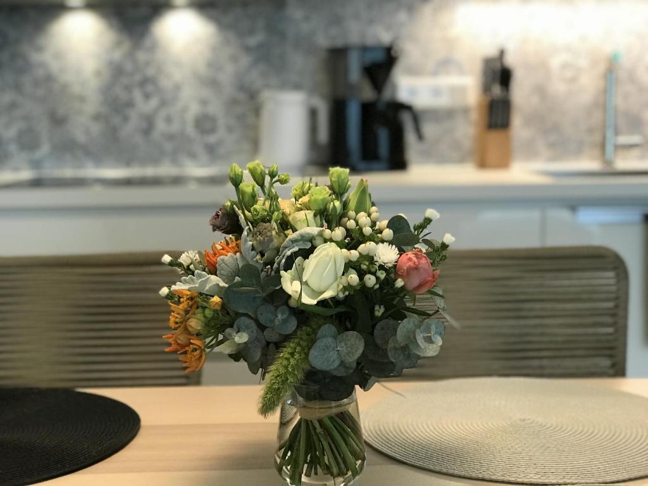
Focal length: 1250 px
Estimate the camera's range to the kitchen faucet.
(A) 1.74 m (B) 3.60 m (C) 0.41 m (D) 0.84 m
B
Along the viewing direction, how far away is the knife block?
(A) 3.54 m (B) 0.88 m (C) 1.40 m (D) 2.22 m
A
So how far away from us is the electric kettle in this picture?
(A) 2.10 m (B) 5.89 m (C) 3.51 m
C
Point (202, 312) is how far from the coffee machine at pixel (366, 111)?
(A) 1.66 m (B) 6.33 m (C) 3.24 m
A
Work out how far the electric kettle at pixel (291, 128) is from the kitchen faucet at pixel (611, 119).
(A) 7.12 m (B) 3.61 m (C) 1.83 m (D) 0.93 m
D
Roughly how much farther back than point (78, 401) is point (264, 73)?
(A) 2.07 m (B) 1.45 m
B
